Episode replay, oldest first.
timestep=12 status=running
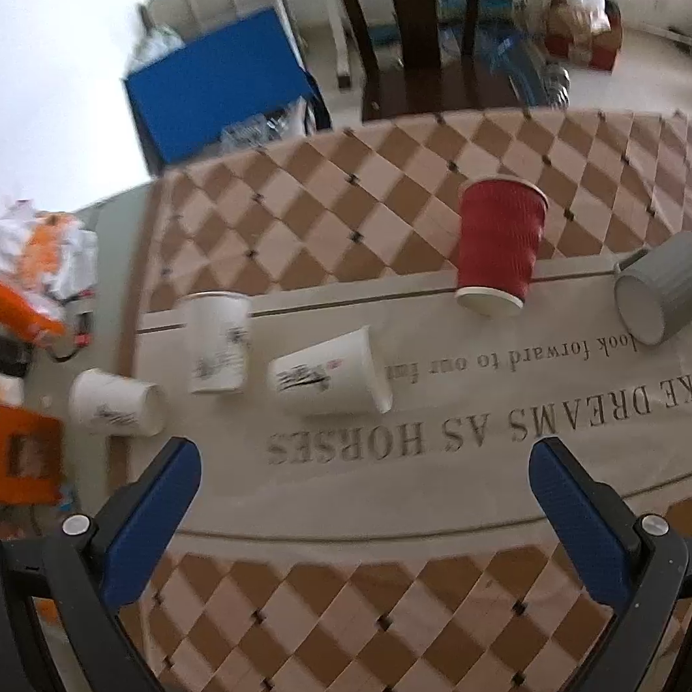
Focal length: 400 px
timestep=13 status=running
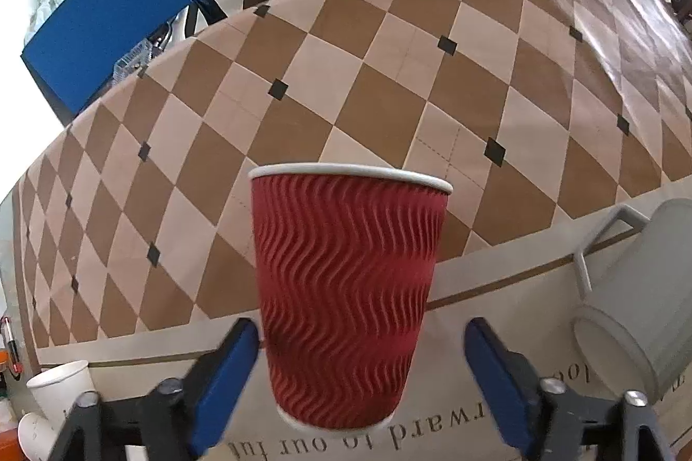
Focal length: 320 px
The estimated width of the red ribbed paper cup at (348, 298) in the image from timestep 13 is 6.4 centimeters.
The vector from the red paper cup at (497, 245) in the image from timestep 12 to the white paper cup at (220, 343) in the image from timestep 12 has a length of 26.0 centimeters.
